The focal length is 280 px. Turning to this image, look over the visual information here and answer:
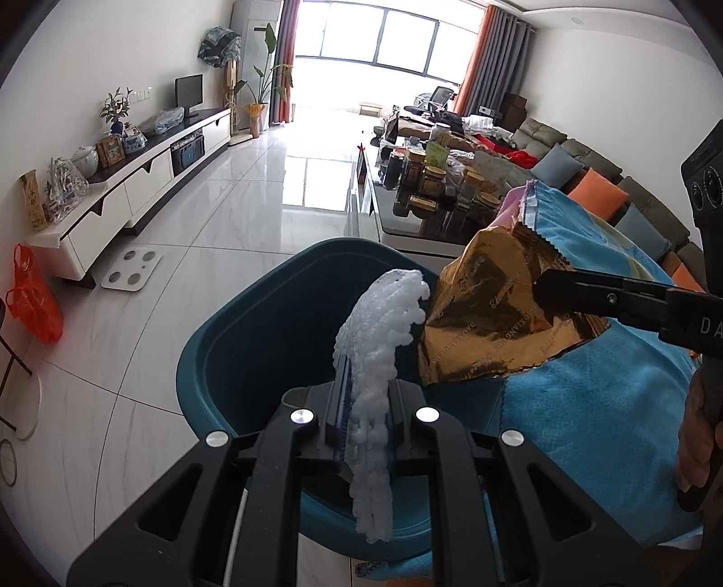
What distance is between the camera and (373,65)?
3.51m

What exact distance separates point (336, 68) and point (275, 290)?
4911 mm

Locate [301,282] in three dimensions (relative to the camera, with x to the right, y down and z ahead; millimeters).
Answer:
(-48, -6, 207)

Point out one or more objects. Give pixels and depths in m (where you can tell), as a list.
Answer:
- open teal bin (253, 334): 0.184 m
- white TV cabinet (136, 181)
- blue cloth (601, 393)
- orange plastic bag (34, 303)
- white foam net sleeve (377, 343)
- gold bag (493, 316): 0.126 m

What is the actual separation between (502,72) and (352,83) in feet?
7.96

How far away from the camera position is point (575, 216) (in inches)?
12.44

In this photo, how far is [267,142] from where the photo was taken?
94.50 inches

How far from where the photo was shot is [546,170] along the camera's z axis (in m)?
1.75

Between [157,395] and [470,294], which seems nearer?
[470,294]

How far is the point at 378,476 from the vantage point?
76mm

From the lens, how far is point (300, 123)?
3087 mm

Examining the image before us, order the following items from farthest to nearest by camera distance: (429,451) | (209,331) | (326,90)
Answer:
(326,90), (209,331), (429,451)

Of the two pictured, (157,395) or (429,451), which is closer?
(429,451)

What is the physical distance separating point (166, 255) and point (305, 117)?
3.35 m

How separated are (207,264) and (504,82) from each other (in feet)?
12.71

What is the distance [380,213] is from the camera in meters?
0.85

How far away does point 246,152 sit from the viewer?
2.13 m

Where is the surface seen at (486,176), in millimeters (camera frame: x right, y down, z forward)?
(487, -458, 968)
